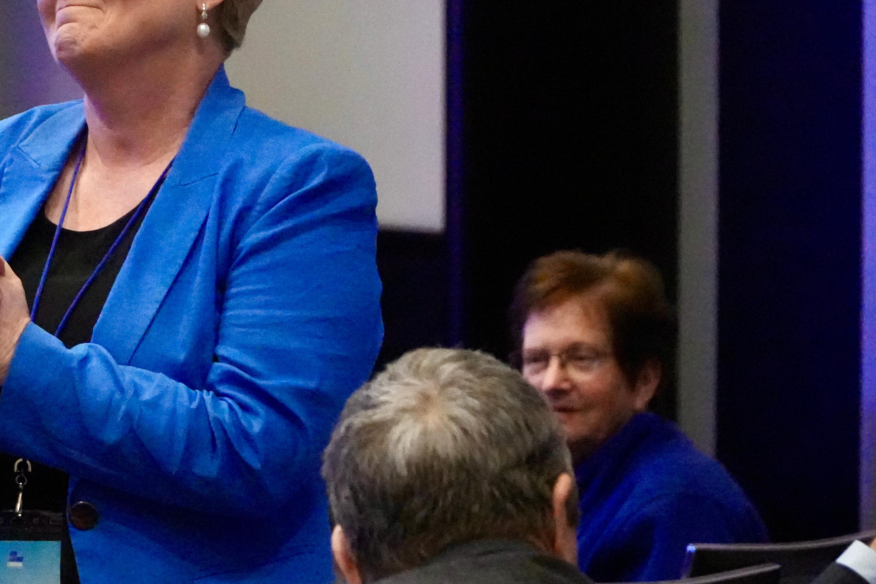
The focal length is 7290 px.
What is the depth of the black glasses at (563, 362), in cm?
921.8
